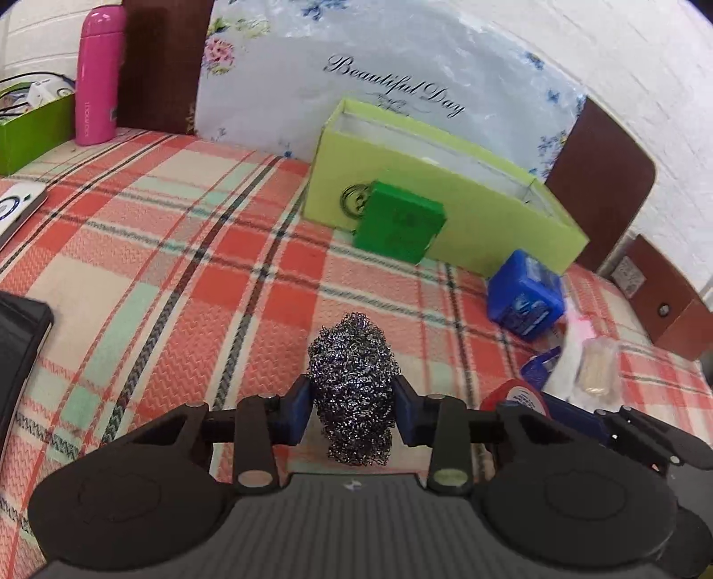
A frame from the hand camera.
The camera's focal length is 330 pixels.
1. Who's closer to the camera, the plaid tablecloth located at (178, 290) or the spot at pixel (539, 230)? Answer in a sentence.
Looking at the plaid tablecloth located at (178, 290) and the spot at pixel (539, 230), what sits nearer the lens is the plaid tablecloth located at (178, 290).
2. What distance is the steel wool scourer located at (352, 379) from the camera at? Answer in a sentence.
From the look of it, the steel wool scourer located at (352, 379) is 5.4 in from the camera.
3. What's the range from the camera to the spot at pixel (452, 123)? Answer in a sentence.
From the lens, the spot at pixel (452, 123) is about 13.9 in away.
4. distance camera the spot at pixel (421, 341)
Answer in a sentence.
The picture puts the spot at pixel (421, 341) at a depth of 9.1 in.
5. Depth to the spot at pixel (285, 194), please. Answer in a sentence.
The spot at pixel (285, 194) appears at a camera distance of 12.1 in.
